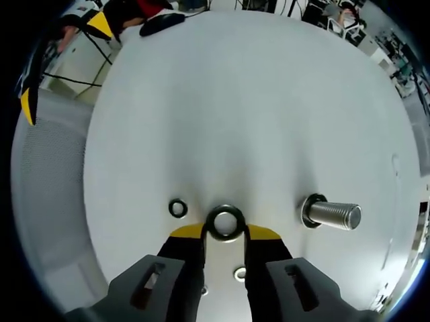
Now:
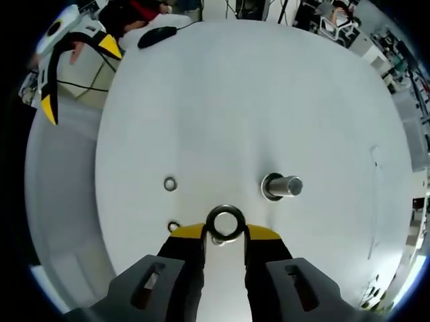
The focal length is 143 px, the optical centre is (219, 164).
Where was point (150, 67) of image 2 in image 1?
[151, 57]
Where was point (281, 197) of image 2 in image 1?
[316, 223]
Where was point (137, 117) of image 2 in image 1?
[130, 115]
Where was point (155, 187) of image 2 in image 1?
[152, 209]
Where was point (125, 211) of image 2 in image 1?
[116, 234]
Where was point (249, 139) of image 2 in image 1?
[279, 146]
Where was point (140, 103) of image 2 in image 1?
[136, 98]
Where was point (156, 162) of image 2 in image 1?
[153, 175]
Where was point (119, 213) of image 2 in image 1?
[110, 235]
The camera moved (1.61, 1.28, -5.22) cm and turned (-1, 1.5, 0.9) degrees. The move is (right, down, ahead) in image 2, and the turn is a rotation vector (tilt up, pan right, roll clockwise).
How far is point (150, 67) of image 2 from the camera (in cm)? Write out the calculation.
Same point in image 1: (151, 57)
Lens distortion: too large to triangulate
Depth: about 22.2 cm
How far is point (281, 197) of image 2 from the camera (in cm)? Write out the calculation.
Same point in image 1: (316, 223)
Lens distortion: too large to triangulate
Depth: about 16.3 cm
